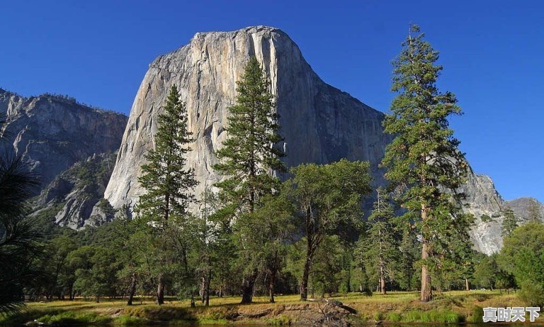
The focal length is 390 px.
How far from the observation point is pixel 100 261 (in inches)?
2222

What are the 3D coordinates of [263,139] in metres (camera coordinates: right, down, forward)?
(-0.64, -1.76, 29.53)

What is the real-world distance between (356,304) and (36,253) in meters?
17.8

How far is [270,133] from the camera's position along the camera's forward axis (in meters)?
30.2

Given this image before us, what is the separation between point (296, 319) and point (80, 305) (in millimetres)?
17057

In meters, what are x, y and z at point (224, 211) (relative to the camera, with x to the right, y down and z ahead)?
(-3.30, 3.30, 27.09)

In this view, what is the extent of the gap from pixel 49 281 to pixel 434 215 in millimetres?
19037

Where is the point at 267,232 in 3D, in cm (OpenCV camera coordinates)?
(-28, 435, 2480)

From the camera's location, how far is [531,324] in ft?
57.9

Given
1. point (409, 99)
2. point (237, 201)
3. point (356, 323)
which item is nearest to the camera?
point (356, 323)

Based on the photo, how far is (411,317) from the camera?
20078mm

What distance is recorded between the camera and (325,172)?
87.6 feet

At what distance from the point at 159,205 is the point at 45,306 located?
11812 mm

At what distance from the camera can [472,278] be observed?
211ft

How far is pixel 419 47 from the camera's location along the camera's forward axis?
973 inches

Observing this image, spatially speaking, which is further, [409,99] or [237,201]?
[237,201]

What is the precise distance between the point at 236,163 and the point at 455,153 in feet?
48.0

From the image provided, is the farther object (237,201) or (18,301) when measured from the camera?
(237,201)

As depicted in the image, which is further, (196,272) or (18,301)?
(196,272)

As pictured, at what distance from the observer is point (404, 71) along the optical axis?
968 inches

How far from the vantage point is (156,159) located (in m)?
32.0

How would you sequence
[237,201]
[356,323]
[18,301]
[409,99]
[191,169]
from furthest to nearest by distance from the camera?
[191,169] → [237,201] → [409,99] → [356,323] → [18,301]

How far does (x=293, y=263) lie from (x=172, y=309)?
18.2 m
